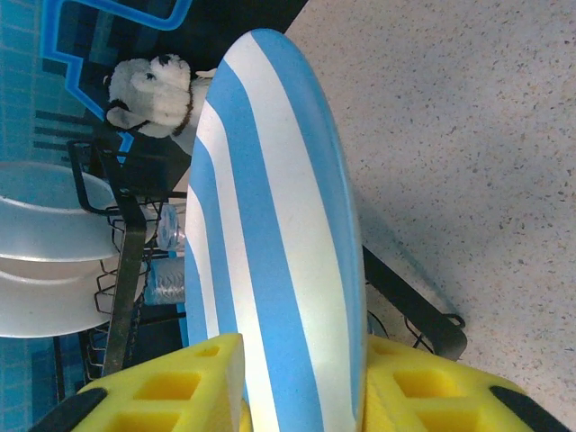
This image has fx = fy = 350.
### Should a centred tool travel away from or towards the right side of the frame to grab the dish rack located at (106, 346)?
away from

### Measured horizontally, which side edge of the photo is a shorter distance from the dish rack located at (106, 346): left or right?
left

